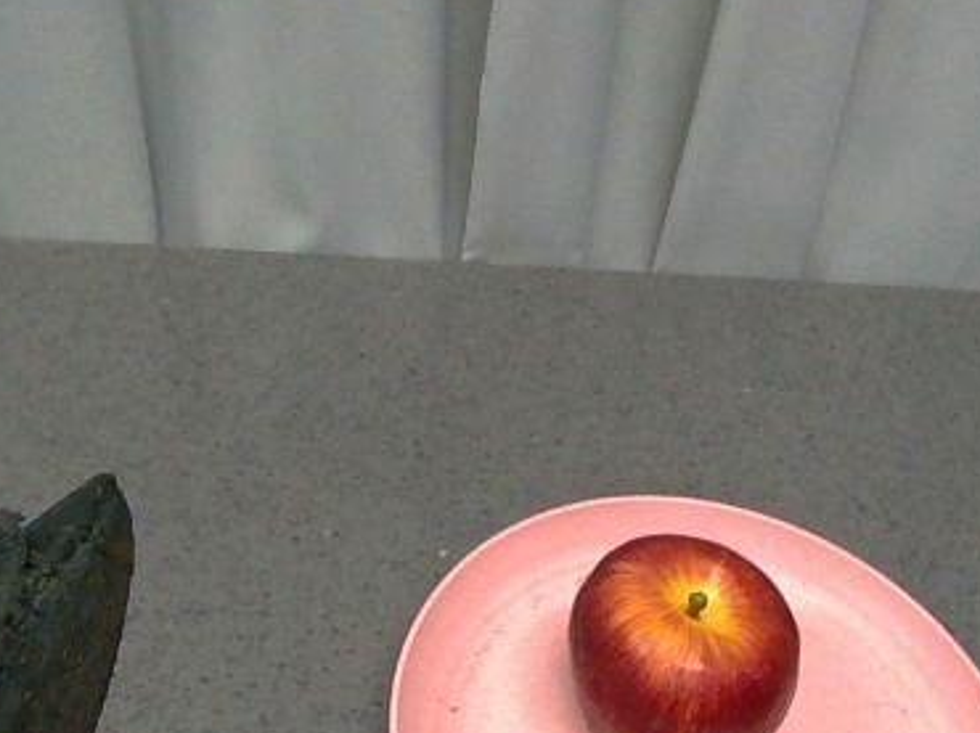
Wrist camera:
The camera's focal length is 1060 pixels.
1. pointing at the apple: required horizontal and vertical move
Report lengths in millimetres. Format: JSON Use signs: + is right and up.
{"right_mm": 64, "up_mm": -201}
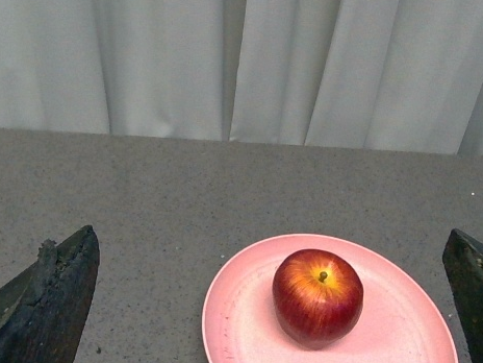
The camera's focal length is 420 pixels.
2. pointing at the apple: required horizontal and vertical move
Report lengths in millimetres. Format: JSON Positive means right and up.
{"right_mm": 65, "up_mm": -201}
